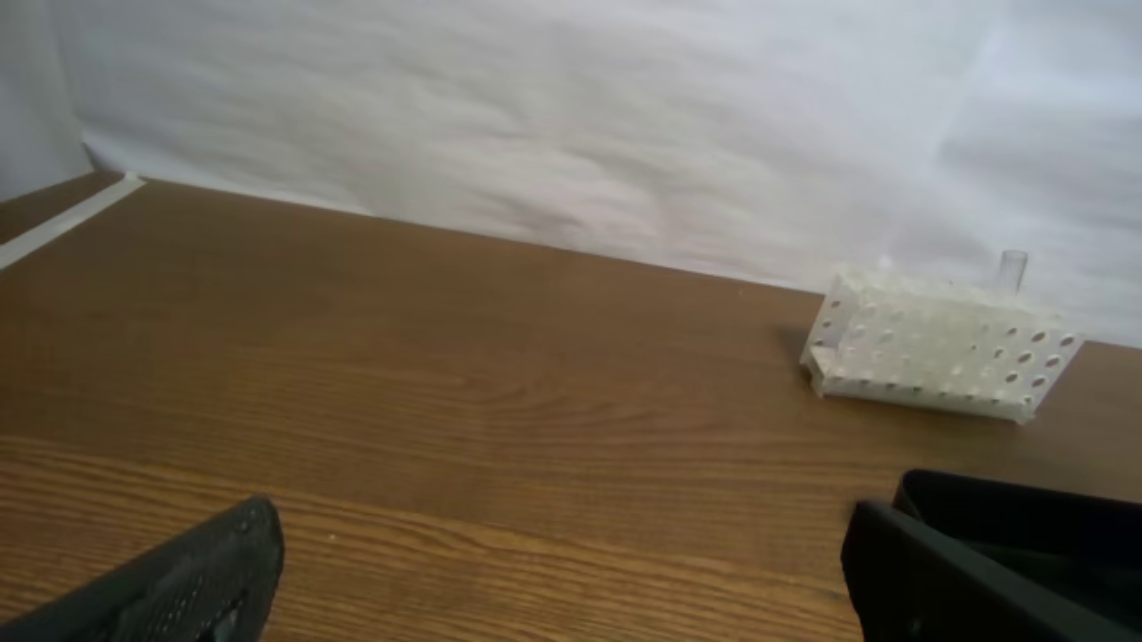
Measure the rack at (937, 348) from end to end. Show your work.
Physical span ≈ 18.9 cm
Opposite edges: (815, 328), (1067, 364)
Apparent span = sqrt((1067 - 815)^2 + (364 - 328)^2) = 255 px
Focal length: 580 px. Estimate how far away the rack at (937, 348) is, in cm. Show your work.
Depth = focal length * physical span / apparent span = 580 * 18.9 / 255 = 43.0 cm
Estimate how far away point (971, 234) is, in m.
0.59
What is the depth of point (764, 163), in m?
0.57
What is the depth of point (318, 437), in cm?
34.6
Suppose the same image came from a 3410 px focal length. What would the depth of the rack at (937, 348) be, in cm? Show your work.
Depth = focal length * physical span / apparent span = 3410 * 18.9 / 255 = 252.7 cm
